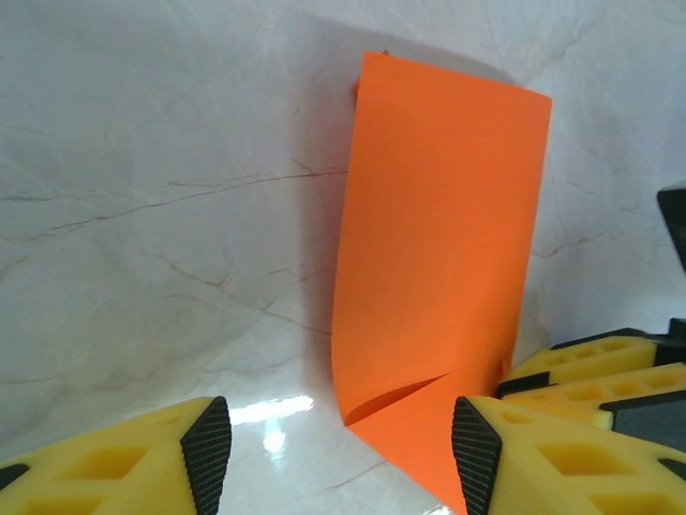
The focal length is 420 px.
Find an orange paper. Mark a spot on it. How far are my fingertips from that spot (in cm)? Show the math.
Where the fingertips would meet: at (340, 418), depth ≈ 9.3 cm
Orange paper: at (446, 160), depth ≈ 13.7 cm
Forward = object depth − fingertip depth = 13.7 − 9.3 = 4.4 cm
Right of the fingertips ≈ 3.5 cm
Down from the fingertips ≈ -6.7 cm
Straight-line distance = √(forward² + right² + down²) = √(4.4² + 3.5² + (-6.7)²) = 8.7 cm
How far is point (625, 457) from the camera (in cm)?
6.3
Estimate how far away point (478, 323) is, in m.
0.159
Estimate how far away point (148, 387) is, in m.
0.101
